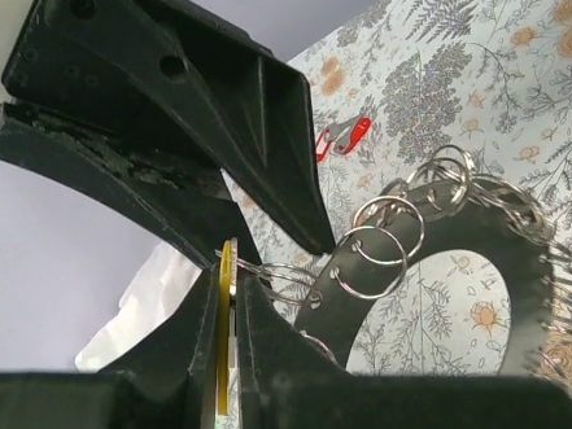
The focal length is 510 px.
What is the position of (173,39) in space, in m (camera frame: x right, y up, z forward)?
(-0.038, 0.058, 0.164)

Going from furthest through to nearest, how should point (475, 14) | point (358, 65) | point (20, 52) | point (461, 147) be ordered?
point (358, 65) → point (475, 14) → point (461, 147) → point (20, 52)

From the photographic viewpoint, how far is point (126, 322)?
0.711 m

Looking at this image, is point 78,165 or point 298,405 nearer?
point 298,405

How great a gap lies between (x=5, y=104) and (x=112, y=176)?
46 millimetres

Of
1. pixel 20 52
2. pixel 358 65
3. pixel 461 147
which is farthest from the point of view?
pixel 358 65

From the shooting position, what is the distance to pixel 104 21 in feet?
0.501

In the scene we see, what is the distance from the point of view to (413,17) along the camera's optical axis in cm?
60.8

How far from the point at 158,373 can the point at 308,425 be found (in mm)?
47

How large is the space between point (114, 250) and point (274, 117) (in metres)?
0.675

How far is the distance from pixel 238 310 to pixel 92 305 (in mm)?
717

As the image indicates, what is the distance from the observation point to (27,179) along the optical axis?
2.412 feet

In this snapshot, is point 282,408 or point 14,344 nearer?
point 282,408

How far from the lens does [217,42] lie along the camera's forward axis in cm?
18.4

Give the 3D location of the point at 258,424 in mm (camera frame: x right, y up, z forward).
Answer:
(-3, -19, 46)

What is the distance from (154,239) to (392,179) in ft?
1.639

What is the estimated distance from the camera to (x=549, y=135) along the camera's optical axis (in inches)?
15.92

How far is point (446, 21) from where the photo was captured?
561 millimetres

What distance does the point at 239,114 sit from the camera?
185 mm

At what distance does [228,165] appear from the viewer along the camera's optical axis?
16.8 cm

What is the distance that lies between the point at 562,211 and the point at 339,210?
0.221m

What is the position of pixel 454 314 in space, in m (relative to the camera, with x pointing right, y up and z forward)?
(0.125, -0.075, 0.390)

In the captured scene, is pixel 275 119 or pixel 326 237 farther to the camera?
pixel 275 119
